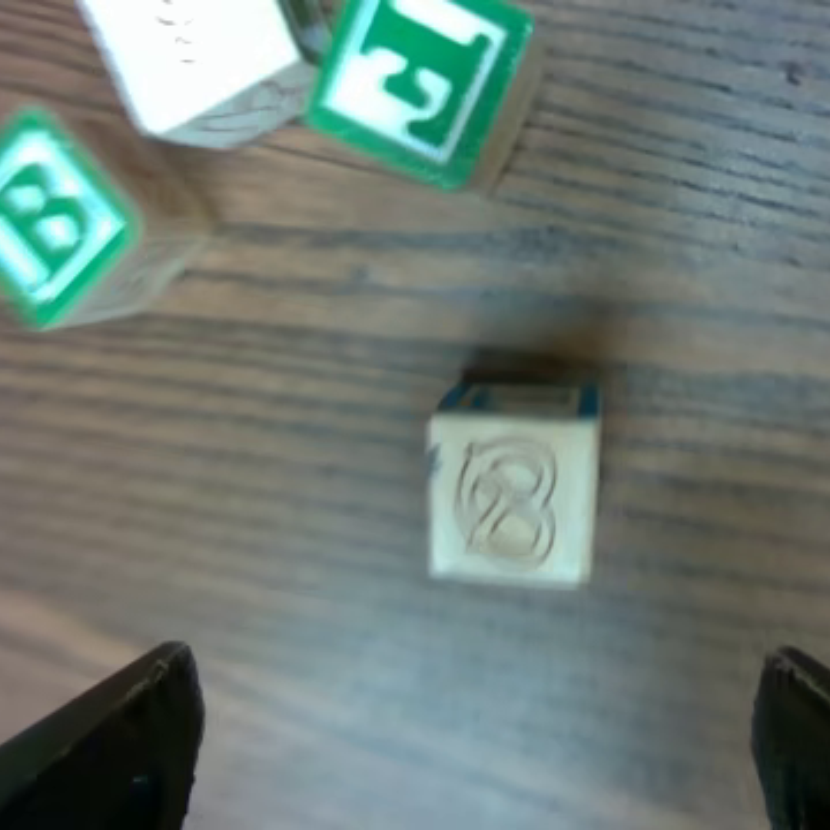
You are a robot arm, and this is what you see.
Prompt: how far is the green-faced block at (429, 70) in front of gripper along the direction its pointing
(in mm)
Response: 56 mm

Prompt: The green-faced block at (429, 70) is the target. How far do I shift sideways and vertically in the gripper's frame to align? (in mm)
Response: Left 7 mm, up 71 mm

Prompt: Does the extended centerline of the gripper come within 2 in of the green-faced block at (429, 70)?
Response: No

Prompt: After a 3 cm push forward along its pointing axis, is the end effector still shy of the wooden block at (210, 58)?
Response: Yes

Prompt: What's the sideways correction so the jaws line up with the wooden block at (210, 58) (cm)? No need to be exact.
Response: Left 4 cm

